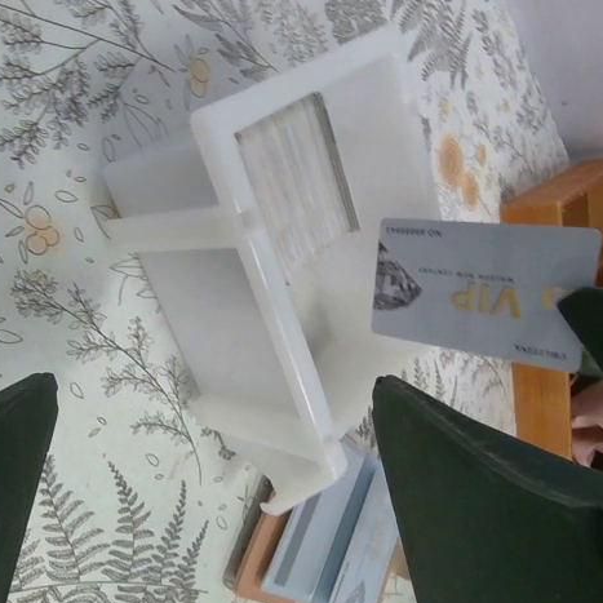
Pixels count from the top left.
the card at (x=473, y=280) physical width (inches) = 2.0
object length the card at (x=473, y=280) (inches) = 2.9
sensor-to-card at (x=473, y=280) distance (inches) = 8.8
